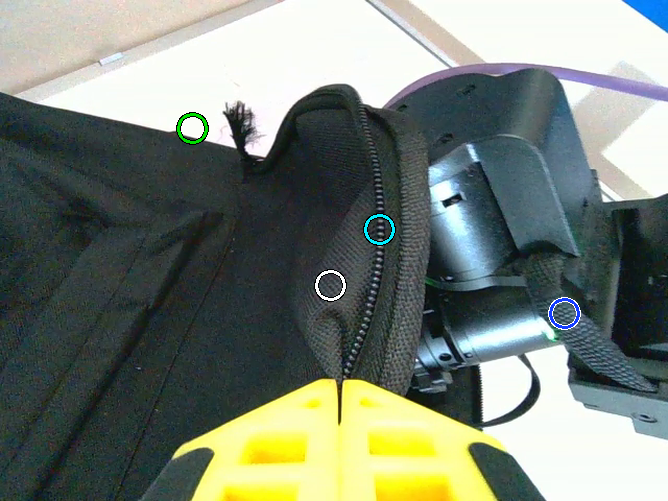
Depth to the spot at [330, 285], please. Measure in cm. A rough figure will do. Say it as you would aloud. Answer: Eleven centimetres.
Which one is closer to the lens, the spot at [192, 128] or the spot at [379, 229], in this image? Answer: The spot at [379, 229].
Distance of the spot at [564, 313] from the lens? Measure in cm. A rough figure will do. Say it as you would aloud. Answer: Thirteen centimetres.
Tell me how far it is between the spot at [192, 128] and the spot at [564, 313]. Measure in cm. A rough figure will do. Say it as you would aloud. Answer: Thirty-seven centimetres.
